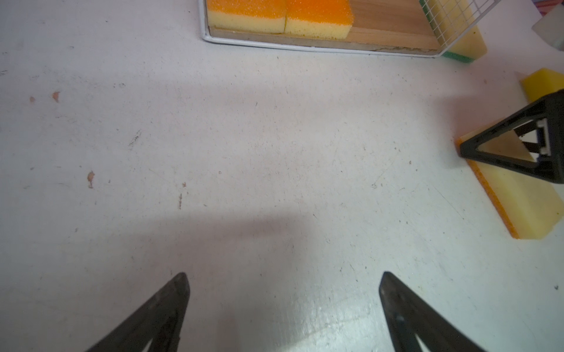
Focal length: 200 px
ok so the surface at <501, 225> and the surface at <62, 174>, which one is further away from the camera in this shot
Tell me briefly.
Looks like the surface at <501, 225>.
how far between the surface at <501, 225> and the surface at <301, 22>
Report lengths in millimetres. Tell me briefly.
Close to 288 mm.
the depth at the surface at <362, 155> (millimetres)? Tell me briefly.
Roughly 191 mm from the viewpoint.
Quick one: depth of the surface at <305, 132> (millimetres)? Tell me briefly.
The surface at <305, 132> sits about 182 mm away.
